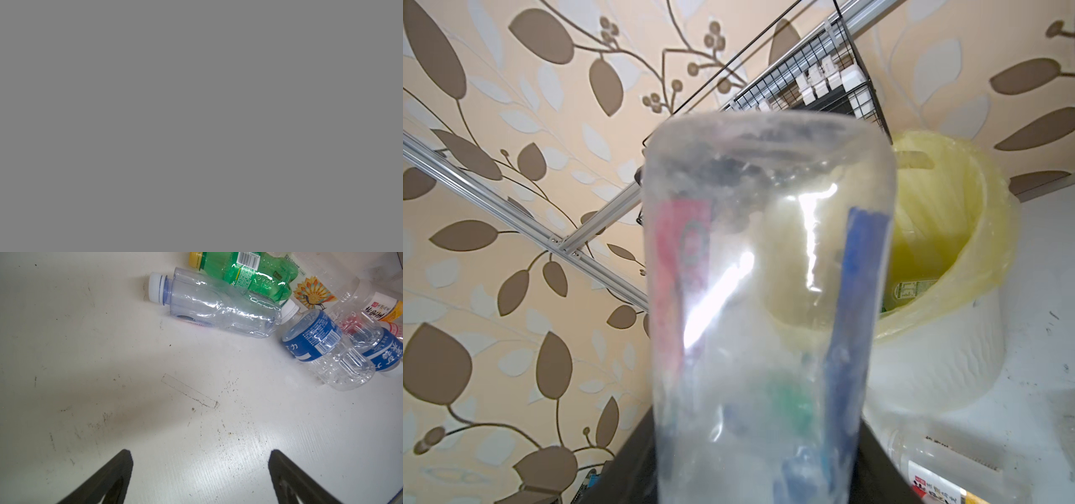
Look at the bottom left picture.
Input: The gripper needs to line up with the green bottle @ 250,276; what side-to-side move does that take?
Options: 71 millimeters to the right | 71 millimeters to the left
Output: 71 millimeters to the right
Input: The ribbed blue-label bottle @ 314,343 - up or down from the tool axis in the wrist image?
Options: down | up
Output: up
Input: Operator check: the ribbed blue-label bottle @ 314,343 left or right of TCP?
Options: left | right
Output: right
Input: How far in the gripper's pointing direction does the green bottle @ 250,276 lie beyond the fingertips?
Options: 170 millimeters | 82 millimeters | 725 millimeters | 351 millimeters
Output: 170 millimeters
